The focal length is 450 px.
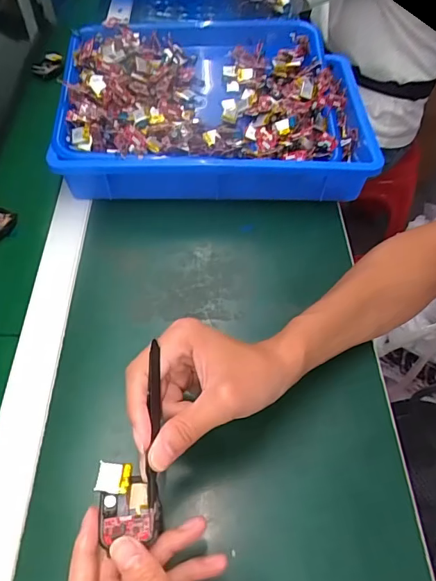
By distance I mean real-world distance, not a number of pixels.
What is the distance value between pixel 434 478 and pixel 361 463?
13.2cm

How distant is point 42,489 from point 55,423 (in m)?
0.05

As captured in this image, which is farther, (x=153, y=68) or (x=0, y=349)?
(x=153, y=68)

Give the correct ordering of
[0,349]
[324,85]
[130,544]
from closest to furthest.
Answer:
[130,544] → [0,349] → [324,85]

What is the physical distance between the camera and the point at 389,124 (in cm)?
90.1

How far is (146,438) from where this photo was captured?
287 millimetres

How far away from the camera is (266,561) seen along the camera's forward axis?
32.8 cm

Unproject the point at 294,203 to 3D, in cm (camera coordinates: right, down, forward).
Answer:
(9.2, -10.5, 54.5)

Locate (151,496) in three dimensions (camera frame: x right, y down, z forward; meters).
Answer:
(-0.043, 0.132, 0.290)

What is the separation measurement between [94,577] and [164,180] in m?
0.38

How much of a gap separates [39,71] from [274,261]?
51.3 cm

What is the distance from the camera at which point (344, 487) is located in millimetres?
352

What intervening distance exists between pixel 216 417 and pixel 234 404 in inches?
0.57

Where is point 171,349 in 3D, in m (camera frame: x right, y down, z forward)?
(-0.032, 0.041, 0.311)

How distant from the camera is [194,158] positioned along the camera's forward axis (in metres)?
0.51

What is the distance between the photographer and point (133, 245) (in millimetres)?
506

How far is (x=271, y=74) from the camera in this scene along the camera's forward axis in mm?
584

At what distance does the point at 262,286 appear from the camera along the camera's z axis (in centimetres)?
47.0

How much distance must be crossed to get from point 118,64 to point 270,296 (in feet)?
1.19

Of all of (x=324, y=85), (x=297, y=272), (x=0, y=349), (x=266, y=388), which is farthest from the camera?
(x=324, y=85)

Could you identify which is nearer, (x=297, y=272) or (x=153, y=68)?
(x=297, y=272)

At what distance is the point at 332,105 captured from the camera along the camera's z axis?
55.2 centimetres

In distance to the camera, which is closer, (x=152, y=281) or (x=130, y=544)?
(x=130, y=544)
